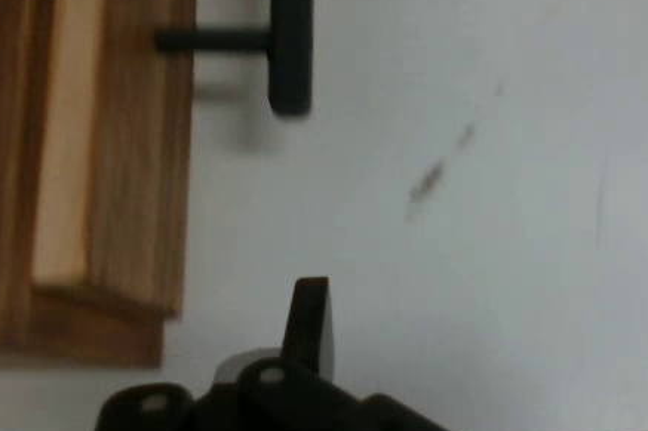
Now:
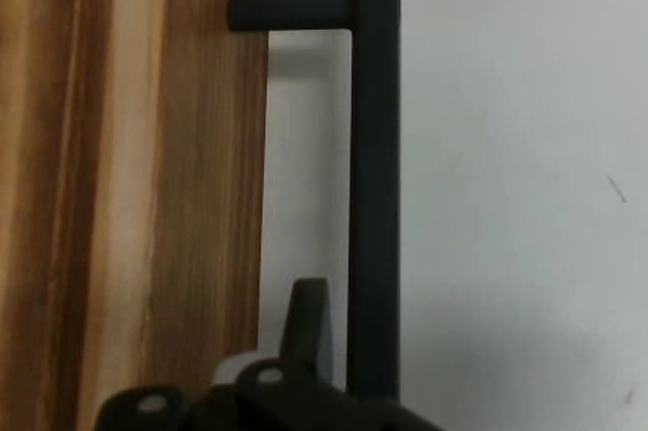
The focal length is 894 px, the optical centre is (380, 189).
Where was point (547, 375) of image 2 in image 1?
[434, 74]
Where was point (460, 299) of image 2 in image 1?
[365, 18]
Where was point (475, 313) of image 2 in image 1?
[377, 28]
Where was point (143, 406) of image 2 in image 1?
on the gripper
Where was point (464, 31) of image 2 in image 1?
out of view
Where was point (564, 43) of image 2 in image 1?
out of view
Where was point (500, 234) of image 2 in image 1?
out of view
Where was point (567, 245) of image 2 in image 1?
out of view
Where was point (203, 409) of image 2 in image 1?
on the gripper
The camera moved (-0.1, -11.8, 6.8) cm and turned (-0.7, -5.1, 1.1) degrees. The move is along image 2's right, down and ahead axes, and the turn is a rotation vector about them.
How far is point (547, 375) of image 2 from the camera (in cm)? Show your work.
Match in image 1: (434, 74)
Lens distortion: small
With the camera's turn undone = (434, 74) rotated by (0.7, 5.1, -1.1) degrees = (512, 60)
Shift in y = 60 − 375 = -315 px
Pixels from centre = 60 − 189 = -129 px
Depth = (focal length × move down − pixels from centre × move ahead) ÷ shift = (894 × (-11.8) − (-129) × 6.8) ÷ (-315) = (-10549.2 − (-877.2)) ÷ (-315) = -9672 ÷ (-315) = 30.7 cm
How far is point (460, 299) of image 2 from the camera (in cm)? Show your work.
Match in image 1: (365, 18)
Lens distortion: small
With the camera's turn undone = (365, 18) rotated by (0.7, 5.1, -1.1) degrees = (441, 6)
Shift in y = 6 − 299 = -293 px
Pixels from centre = 6 − 189 = -183 px
Depth = (focal length × move down − pixels from centre × move ahead) ÷ shift = (894 × (-11.8) − (-183) × 6.8) ÷ (-293) = (-10549.2 − (-1244.4)) ÷ (-293) = -9304.8 ÷ (-293) = 31.8 cm
